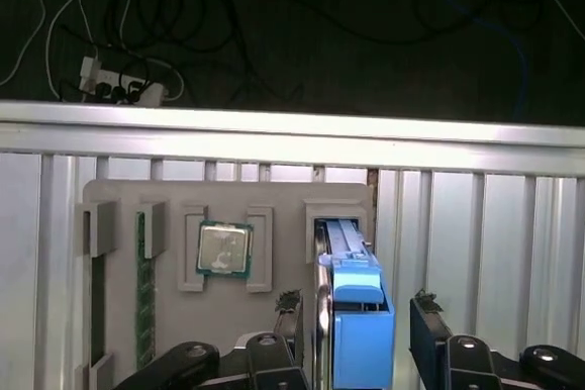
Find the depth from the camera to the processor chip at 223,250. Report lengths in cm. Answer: About 27.2 cm
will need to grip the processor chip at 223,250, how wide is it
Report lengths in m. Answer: About 0.035 m
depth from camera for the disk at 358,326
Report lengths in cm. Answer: About 13.4 cm
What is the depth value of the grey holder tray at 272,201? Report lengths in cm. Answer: About 28.5 cm
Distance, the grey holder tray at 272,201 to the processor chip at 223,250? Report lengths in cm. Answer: About 4.6 cm
